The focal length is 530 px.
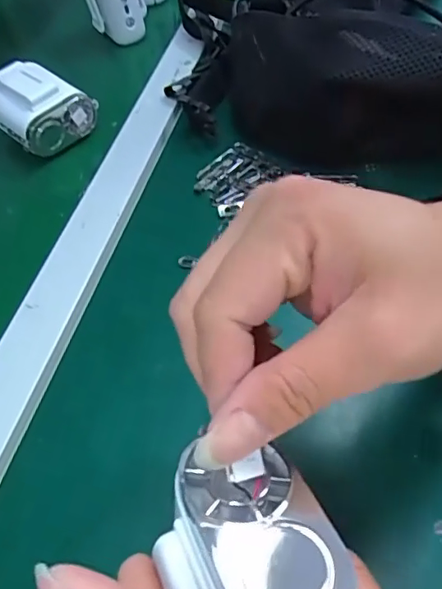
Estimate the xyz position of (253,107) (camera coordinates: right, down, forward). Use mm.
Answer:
(26, -149, 418)

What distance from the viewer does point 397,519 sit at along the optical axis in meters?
0.282

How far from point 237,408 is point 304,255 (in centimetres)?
4.8

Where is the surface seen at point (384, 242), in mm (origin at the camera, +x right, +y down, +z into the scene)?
(47, -15, 152)

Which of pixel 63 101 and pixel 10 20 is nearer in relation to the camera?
pixel 63 101

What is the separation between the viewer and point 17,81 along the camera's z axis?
44.7 cm

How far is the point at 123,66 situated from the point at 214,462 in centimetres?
55.4

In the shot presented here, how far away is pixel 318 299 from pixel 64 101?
1.222 ft

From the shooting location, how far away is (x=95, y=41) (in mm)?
585

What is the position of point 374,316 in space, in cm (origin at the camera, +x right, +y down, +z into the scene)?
(4.2, 0.6, 14.6)

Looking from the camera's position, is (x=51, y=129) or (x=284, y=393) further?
(x=51, y=129)

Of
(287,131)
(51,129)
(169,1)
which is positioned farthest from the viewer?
(169,1)

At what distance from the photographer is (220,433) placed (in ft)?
0.499

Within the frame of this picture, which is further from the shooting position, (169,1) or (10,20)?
(10,20)

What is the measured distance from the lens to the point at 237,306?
153 millimetres

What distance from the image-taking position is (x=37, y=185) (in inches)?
18.99

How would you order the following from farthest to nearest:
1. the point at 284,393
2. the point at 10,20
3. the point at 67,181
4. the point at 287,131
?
1. the point at 10,20
2. the point at 67,181
3. the point at 287,131
4. the point at 284,393

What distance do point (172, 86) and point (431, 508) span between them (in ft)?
1.322

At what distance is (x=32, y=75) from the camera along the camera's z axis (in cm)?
45.6

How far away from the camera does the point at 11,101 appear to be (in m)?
0.446

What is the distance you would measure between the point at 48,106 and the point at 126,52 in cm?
19.0

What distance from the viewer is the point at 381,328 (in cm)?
14.5

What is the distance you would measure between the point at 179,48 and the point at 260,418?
1.626ft
